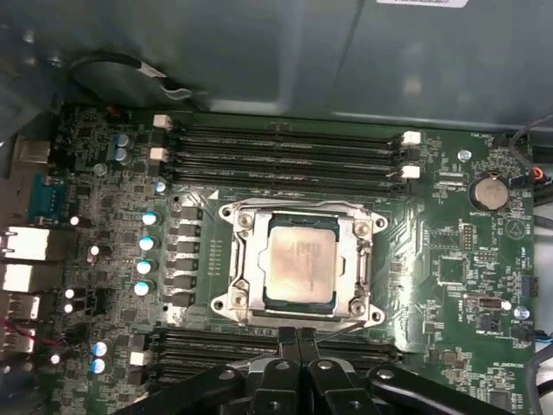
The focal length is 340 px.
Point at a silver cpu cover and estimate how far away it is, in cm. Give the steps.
Location: (314, 268)
Endpoints: (230, 262), (369, 267)
Apparent size = sqrt((369 - 230)**2 + (267 - 262)**2) = 139 px
Real size ~ 8.2 cm
Depth = focal length * real size / apparent size = 340 * 8.2 / 139 = 20.1 cm
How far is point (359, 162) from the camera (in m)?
0.21
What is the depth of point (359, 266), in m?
0.20
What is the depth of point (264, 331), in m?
0.20
